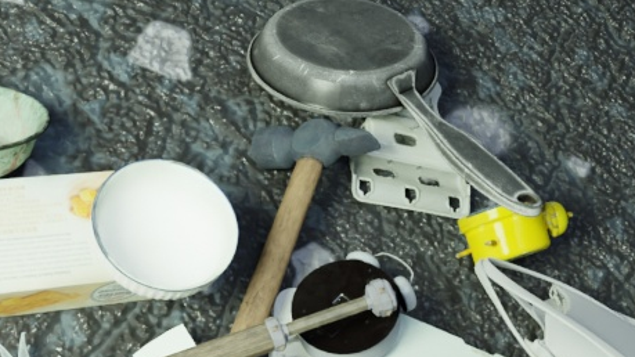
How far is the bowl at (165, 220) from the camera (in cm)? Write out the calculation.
Edge pixels: (91, 227), (238, 227)
Real span ≈ 11.9 cm
Span in the image = 238 - 91 = 147 px
Focal length ≈ 1270 px
Distance from the camera = focal length × real span / span in the image = 1270 × 11.9 / 147 = 102.8 cm
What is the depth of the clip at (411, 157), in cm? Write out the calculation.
Edge pixels: (350, 187), (471, 187)
Real span ≈ 11.9 cm
Span in the image = 471 - 350 = 121 px
Distance from the camera = focal length × real span / span in the image = 1270 × 11.9 / 121 = 124.9 cm
